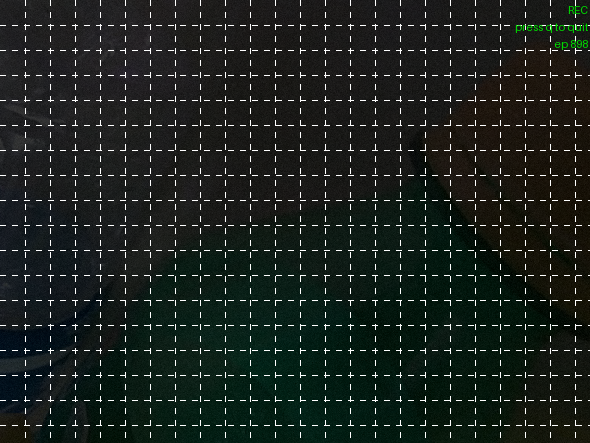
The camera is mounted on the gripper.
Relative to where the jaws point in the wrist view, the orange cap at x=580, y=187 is 1.9 inches up.
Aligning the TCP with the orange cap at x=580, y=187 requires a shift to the right.
